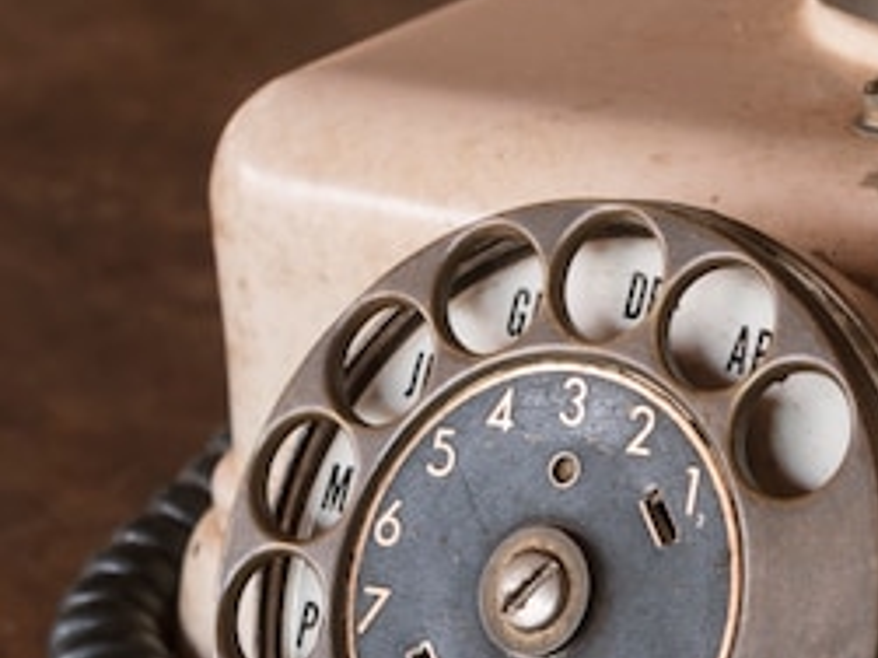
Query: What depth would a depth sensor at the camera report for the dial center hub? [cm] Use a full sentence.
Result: From the viewpoint of this photo, the dial center hub is 50.7cm away.
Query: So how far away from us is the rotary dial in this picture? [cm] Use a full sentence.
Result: Measured from the camera, the rotary dial is 50.5cm away.
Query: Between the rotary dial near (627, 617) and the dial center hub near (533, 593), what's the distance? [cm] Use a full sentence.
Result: Measured in 3D, the distance from the rotary dial near (627, 617) to the dial center hub near (533, 593) is 1.0cm.
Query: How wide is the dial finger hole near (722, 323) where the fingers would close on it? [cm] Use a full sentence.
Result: The real-world width of the dial finger hole near (722, 323) is close to 1.3cm.
